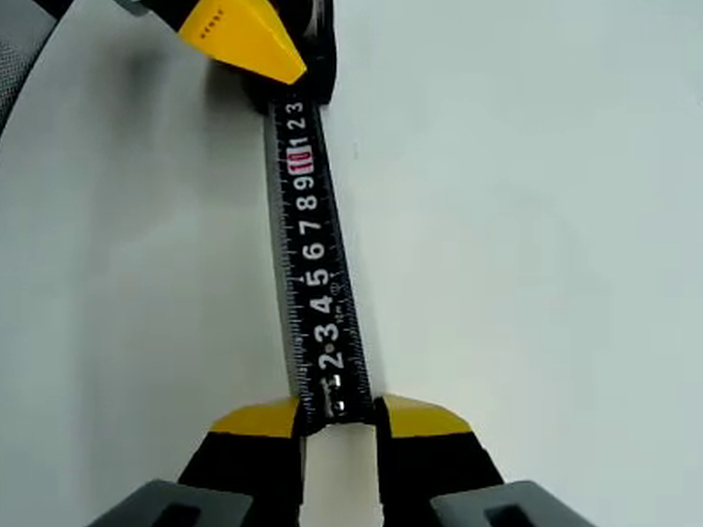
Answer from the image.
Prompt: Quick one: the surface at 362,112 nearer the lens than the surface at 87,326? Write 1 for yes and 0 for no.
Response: 0

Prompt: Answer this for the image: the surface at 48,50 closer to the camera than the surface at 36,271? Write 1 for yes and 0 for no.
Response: 0

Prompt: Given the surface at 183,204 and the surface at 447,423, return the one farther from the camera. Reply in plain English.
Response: Looks like the surface at 183,204.

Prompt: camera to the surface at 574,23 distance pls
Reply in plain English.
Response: 215 mm, roughly.

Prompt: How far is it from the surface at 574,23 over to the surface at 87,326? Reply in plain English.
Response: Estimated: 375 mm.

